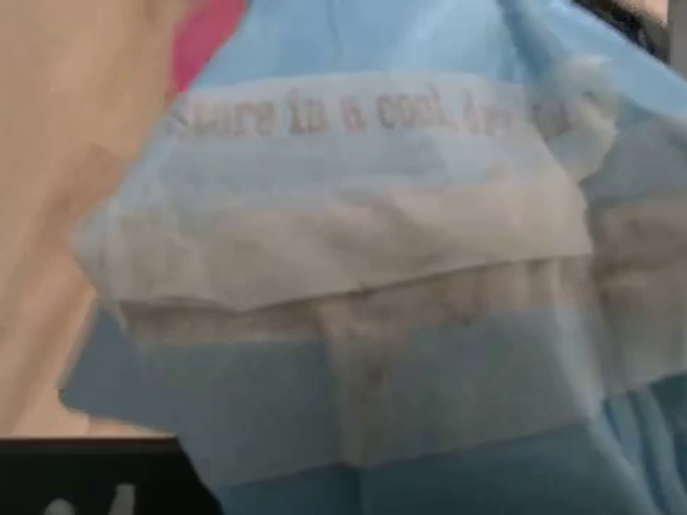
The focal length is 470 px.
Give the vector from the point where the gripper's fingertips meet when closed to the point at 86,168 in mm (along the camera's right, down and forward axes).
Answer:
(-215, -90, 259)

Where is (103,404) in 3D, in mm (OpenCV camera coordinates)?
(-174, 106, 335)

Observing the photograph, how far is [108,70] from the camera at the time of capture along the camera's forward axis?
39.1cm

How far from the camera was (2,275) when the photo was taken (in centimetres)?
33.3

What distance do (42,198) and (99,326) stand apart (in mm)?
109

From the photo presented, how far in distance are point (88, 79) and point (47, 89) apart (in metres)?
0.031

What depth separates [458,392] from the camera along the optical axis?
0.185ft

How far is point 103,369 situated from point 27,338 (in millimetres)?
56

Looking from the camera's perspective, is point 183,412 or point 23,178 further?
point 23,178

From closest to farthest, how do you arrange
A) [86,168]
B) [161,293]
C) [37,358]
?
[161,293], [37,358], [86,168]

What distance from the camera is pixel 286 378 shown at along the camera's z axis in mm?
57

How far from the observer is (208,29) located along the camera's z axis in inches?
16.03

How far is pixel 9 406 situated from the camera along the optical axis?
0.317 m

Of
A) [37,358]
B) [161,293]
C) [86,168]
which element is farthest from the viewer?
[86,168]

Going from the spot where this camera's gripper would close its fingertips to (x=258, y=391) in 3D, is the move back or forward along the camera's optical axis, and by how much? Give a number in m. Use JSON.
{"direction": "back", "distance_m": 0.052}

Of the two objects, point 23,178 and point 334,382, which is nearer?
point 334,382

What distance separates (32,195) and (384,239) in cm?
38.4

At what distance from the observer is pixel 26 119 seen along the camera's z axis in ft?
1.187

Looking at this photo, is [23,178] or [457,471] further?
[23,178]

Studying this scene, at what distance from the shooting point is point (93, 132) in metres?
0.377

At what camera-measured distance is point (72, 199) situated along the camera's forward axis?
1.181ft

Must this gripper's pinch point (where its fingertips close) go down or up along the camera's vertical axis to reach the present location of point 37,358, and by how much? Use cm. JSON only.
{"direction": "down", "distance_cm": 5.3}

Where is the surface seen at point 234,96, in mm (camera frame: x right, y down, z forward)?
(-15, -22, 64)

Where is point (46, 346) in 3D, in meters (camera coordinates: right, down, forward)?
(-0.214, 0.064, 0.332)

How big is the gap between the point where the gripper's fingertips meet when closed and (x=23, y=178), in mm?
361

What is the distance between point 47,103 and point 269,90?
39.3cm
